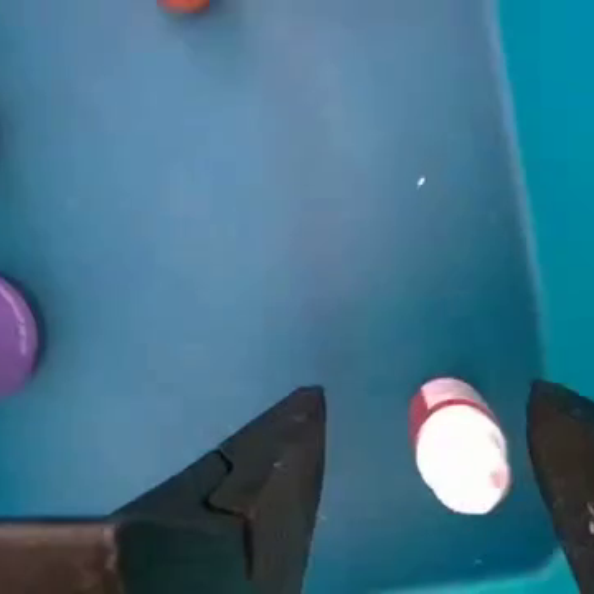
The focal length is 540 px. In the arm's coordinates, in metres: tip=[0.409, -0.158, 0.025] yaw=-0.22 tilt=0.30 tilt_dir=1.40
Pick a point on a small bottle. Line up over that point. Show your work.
Small bottle: pixel (457, 436)
Going straight down, the gripper lands at: (414, 370)
Gap right in the image ≈ 0.006 m
Gap up in the image ≈ -0.006 m
Image right, in the arm's axes = (cos(yaw), sin(yaw)) = (cos(-0.22), sin(-0.22)) = (0.976, -0.218)
Image up, in the arm's axes = (-sin(yaw), cos(yaw)) = (0.218, 0.976)
Move = gap right × image right + gap up × image up = 0.006 × (0.976, -0.218) + (-0.006) × (0.218, 0.976) = (0.005, -0.007) m
Goal = tip + move = (0.409, -0.158) + (0.005, -0.007) = (0.414, -0.165) m
Length of the move = √(0.005² + (-0.007)²) = 0.009 m
Lined up to begin with (within 0.02 m)? 0.009 < 0.02, so yes
